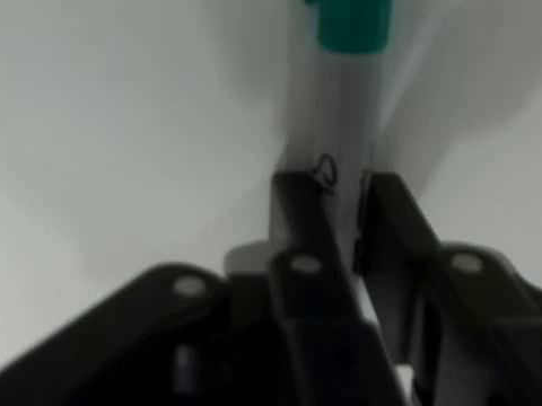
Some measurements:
Query: By what amount is the spot at pixel (191, 248) deeper than the spot at pixel (197, 361) in centimetres? No need to be exact. Answer in a sentence.
Result: The distance from the camera to the spot at pixel (191, 248) exceeds that to the spot at pixel (197, 361) by 5 centimetres.
Query: Along the viewing direction, how far away is the spot at pixel (61, 390) in centimetres? No need to be exact. Answer in a sentence.
Result: The estimated depth of the spot at pixel (61, 390) from the camera is 10 centimetres.
Query: Tell me the distance between the spot at pixel (364, 38) and the spot at pixel (197, 361). [centimetres] No need to be exact. Answer in a sentence.
Result: The spot at pixel (364, 38) and the spot at pixel (197, 361) are 6 centimetres apart.
Query: Camera-to-spot at pixel (364, 38) range in centimetres? No need to be exact. Answer in a sentence.
Result: The camera is separated from the spot at pixel (364, 38) by 15 centimetres.
Query: Is the spot at pixel (505, 90) at less than 40 centimetres from the camera? Return a boolean.
Result: true
Query: Estimate the distance between the camera and the spot at pixel (540, 261). [centimetres] No need to be exact. Answer in a sentence.
Result: The distance from the camera to the spot at pixel (540, 261) comes out to 18 centimetres.
Query: From this vantage point, how far off is the spot at pixel (521, 95) in centimetres? No need to be exact. Answer in a sentence.
Result: The distance from the camera to the spot at pixel (521, 95) comes out to 17 centimetres.
Query: Could you work out the distance between the spot at pixel (540, 261) and the spot at pixel (505, 90) in centimetres? No need to be exact. Answer in a sentence.
Result: The Euclidean distance from the spot at pixel (540, 261) to the spot at pixel (505, 90) measures 4 centimetres.
